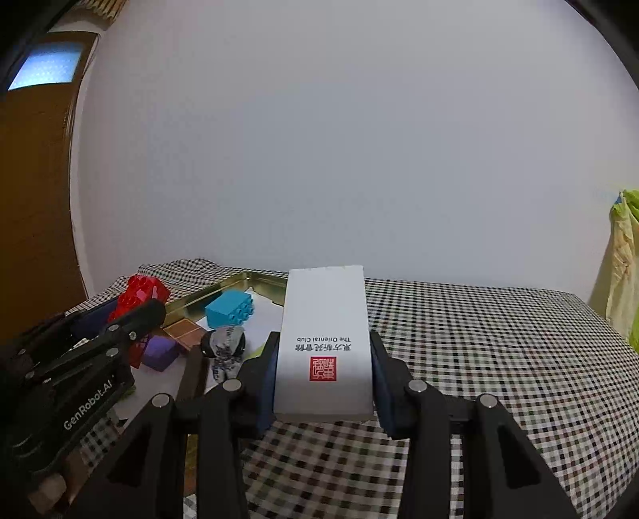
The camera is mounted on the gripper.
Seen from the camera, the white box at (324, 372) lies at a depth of 10.0 centimeters.
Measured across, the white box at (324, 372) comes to 4.1 centimeters.
